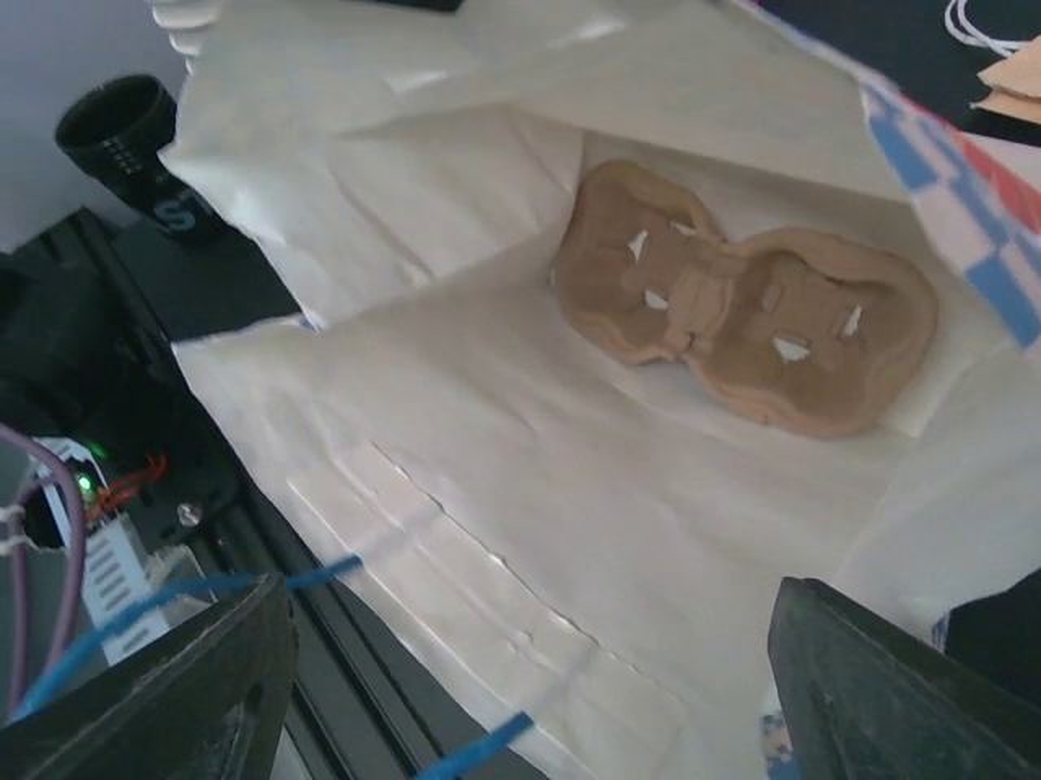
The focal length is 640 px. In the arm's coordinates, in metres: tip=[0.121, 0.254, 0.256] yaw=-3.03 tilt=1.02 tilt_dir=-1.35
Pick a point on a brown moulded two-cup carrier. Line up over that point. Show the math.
Brown moulded two-cup carrier: at (804, 325)
Where the gripper would land: (621, 729)
Gap right in the picture ≈ 0.114 m
Gap up in the picture ≈ 0.190 m
Picture right, in the arm's axes = (cos(yaw), sin(yaw)) = (cos(-3.03), sin(-3.03)) = (-0.994, -0.111)
Picture up, in the arm's axes = (-sin(yaw), cos(yaw)) = (0.111, -0.994)
Move = gap right × picture right + gap up × picture up = 0.114 × (-0.994, -0.111) + 0.190 × (0.111, -0.994) = (-0.092, -0.202) m
Target = tip + move = (0.121, 0.254) + (-0.092, -0.202) = (0.029, 0.052) m
Length of the move = √((-0.092)² + (-0.202)²) = 0.222 m
Lined up to begin with (within 0.02 m)? 0.222 ≥ 0.02, so no
